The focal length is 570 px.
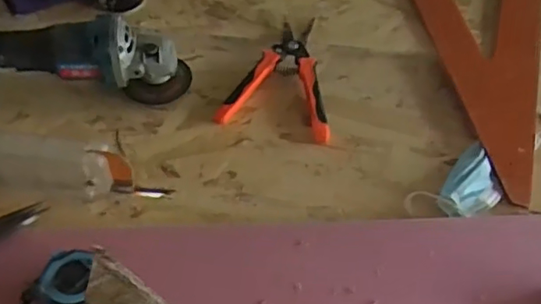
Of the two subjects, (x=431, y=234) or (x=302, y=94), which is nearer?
(x=431, y=234)

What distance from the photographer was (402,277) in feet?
1.862

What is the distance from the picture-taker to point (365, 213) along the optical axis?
0.628 meters

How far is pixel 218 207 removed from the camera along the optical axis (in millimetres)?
619

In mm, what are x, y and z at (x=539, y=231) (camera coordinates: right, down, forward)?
(295, 88, 622)

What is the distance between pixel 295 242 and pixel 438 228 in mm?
158

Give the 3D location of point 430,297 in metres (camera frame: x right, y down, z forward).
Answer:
(0.157, 0.143, 0.556)

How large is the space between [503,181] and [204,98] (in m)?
0.371

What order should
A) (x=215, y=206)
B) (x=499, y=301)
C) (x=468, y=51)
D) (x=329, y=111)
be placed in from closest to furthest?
(x=499, y=301), (x=215, y=206), (x=329, y=111), (x=468, y=51)

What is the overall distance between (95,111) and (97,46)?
84mm

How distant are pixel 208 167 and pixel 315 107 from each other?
0.153m

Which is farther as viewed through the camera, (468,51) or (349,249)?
(468,51)

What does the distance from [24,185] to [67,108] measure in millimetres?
132

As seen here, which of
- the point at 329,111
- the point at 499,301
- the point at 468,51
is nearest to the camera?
the point at 499,301

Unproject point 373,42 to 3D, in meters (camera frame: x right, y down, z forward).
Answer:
(0.145, -0.154, 0.794)

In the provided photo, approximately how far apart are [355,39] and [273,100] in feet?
0.555

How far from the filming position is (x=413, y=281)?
565 millimetres

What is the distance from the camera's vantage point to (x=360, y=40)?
795 mm

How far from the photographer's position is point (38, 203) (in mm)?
586

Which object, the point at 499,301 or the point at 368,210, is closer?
the point at 499,301

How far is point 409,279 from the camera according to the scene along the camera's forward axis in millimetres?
567

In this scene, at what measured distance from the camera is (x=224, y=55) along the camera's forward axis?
770 mm

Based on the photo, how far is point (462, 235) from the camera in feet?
1.998
